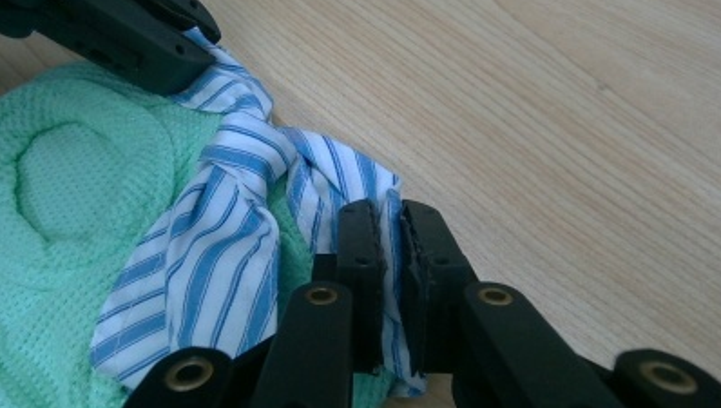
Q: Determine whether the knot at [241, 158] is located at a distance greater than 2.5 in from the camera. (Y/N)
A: Y.
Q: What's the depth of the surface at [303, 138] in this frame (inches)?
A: About 3.9 in.
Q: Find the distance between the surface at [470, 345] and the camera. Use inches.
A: About 2.6 in.
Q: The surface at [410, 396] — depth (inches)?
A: About 3.5 in.
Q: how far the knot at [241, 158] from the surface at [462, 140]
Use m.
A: About 0.068 m.
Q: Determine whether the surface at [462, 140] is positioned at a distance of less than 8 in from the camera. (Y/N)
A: Y.
